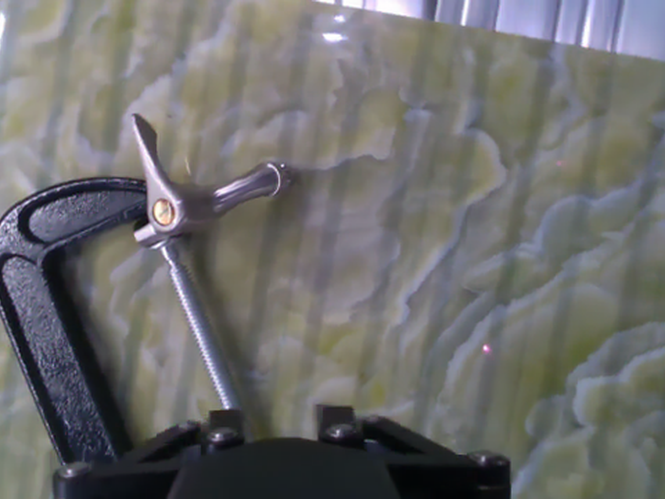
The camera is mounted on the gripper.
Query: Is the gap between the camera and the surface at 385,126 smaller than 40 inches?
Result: Yes.
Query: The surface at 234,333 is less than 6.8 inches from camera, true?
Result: No.
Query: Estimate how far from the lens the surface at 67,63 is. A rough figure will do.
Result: 16 inches.
